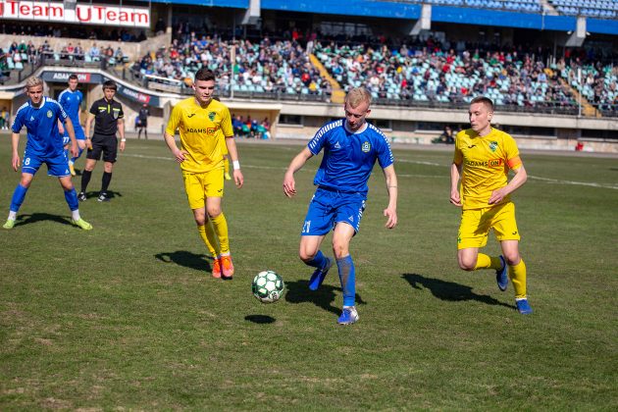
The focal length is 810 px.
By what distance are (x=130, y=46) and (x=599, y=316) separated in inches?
2039

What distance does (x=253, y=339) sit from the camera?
23.4 feet

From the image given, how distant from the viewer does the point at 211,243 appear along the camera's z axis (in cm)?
1023

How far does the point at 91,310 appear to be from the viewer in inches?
311

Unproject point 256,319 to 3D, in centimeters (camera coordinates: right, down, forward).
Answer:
(-51, 110, 784)

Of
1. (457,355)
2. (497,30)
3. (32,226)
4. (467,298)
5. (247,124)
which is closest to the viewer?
(457,355)

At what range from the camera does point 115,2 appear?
56688mm

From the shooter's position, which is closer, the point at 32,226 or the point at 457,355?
the point at 457,355

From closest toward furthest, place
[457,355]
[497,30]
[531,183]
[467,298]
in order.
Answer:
[457,355] → [467,298] → [531,183] → [497,30]

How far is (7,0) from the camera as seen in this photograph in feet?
177

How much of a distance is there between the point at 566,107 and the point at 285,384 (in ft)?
197

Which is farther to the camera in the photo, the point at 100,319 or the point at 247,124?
the point at 247,124

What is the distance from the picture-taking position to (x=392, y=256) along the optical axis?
474 inches

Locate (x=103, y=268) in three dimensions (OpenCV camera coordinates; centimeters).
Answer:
(-254, 77, 1001)

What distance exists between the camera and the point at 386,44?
65250 millimetres

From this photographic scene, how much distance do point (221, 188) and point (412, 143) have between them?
164 feet

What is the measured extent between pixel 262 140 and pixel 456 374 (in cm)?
4697

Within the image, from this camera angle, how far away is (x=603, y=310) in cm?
899

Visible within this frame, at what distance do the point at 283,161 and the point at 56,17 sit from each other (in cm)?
2947

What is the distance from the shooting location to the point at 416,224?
1582cm

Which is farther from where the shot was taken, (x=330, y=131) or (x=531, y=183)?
(x=531, y=183)

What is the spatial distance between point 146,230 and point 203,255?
224cm

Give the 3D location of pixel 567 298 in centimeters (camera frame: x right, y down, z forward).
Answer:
(305, 109, 955)
